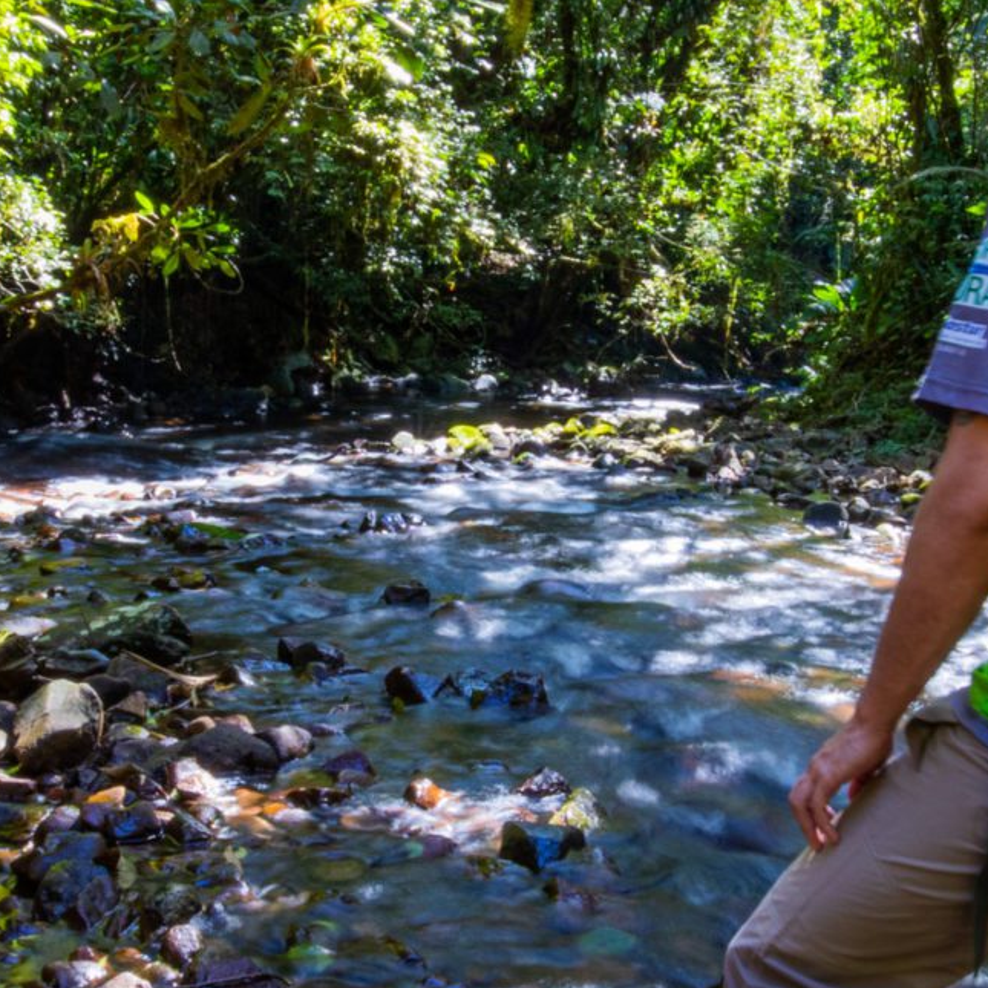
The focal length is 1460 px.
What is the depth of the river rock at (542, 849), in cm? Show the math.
Endpoints: (500, 833), (585, 843)
Real size ≈ 30.2 cm
Size in pixels = √((585 − 500)² + (843 − 833)²) = 86 px
Depth = focal length × real size / size in pixels = 1460 × 30.2 / 86 = 512.7 cm
